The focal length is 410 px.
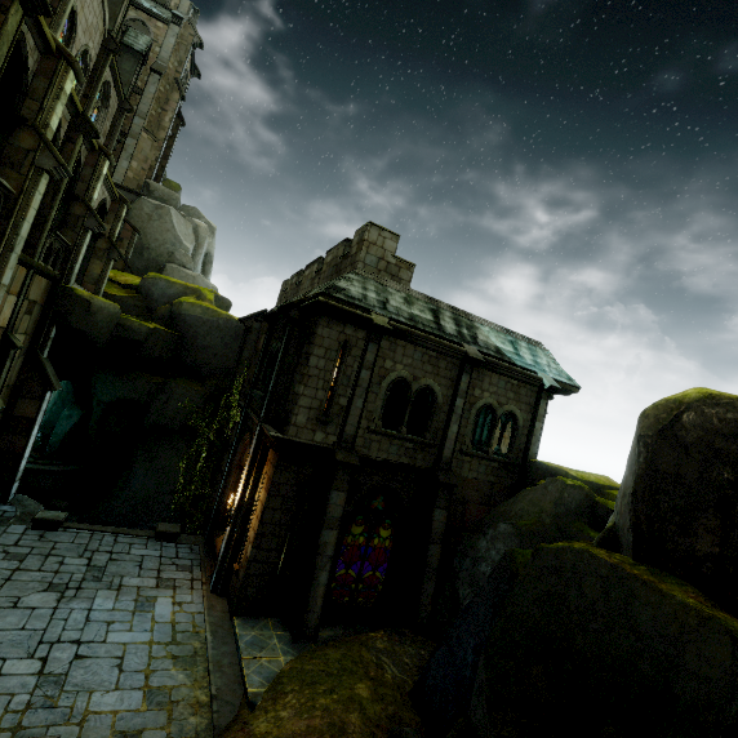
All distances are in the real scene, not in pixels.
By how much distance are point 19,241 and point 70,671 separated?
1060cm

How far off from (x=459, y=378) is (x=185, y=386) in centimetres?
1525

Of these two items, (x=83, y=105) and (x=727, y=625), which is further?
(x=83, y=105)

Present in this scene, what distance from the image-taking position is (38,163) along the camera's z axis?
11021mm

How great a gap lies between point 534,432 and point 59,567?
16.5m

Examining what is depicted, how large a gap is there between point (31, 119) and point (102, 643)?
13524 mm

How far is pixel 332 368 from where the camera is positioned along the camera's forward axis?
12.9 metres

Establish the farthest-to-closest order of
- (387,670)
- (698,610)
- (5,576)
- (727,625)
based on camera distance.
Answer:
(5,576) → (387,670) → (698,610) → (727,625)

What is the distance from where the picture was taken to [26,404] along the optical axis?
16102mm

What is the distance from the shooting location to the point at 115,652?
1020 cm

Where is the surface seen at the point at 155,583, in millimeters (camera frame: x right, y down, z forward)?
(-6677, 6708, 13410)

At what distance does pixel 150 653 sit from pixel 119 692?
1322 mm

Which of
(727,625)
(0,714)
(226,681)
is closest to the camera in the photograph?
(727,625)

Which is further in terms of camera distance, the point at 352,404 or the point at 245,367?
the point at 245,367

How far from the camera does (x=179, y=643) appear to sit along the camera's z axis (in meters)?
11.1

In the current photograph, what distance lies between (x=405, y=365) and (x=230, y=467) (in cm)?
880

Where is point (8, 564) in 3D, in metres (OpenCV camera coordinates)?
(-10.43, 5.63, 12.45)

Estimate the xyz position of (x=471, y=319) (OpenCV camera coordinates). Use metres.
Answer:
(4.11, -2.01, 16.27)

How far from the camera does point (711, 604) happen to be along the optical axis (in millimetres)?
5892

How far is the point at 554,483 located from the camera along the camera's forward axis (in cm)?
1316

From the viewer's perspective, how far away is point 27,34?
10.1 meters

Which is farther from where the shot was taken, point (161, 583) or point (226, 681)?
point (161, 583)

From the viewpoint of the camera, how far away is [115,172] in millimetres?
29426
